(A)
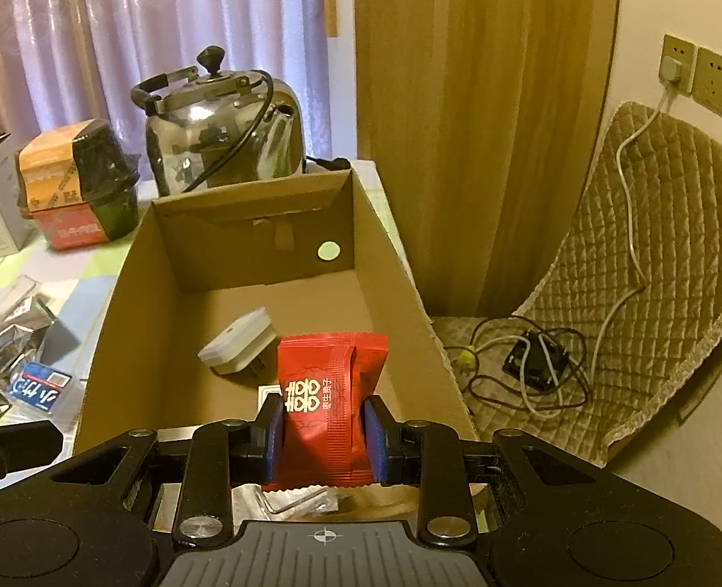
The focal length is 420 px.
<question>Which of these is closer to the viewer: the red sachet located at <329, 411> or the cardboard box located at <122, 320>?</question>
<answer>the red sachet</answer>
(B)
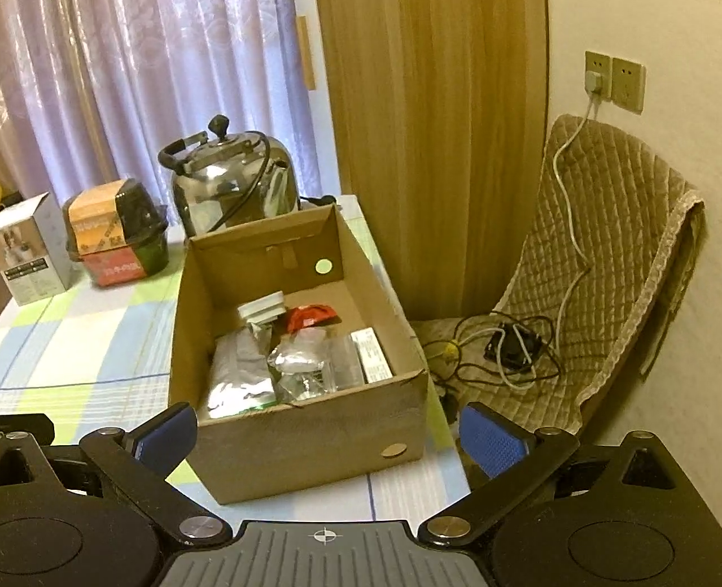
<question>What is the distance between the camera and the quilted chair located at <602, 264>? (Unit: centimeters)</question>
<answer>67.0 cm</answer>
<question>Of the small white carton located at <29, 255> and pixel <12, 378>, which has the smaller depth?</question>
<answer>pixel <12, 378></answer>
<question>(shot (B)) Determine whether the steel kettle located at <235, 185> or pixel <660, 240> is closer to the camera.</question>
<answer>pixel <660, 240></answer>
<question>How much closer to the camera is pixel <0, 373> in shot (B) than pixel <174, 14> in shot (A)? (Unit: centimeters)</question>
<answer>61.8 cm</answer>
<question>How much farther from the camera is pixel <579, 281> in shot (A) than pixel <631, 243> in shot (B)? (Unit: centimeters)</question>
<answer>14.3 cm</answer>
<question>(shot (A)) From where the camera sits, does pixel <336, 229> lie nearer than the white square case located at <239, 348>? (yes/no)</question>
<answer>no</answer>
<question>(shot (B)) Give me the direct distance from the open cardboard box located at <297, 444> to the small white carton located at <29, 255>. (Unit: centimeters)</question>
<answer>67.8 cm</answer>
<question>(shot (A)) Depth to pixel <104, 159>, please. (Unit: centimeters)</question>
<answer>46.6 cm</answer>
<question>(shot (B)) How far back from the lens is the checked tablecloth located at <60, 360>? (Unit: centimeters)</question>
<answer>54.1 cm</answer>
